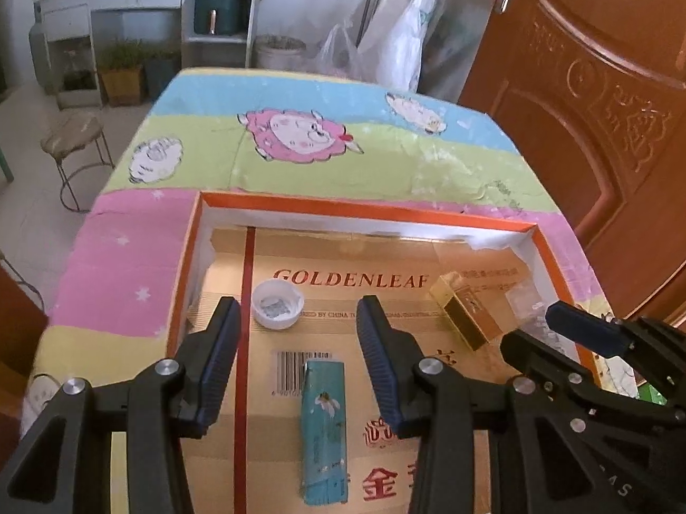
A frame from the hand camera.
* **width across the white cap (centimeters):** 3.1
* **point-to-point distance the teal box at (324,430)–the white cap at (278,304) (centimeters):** 7.7
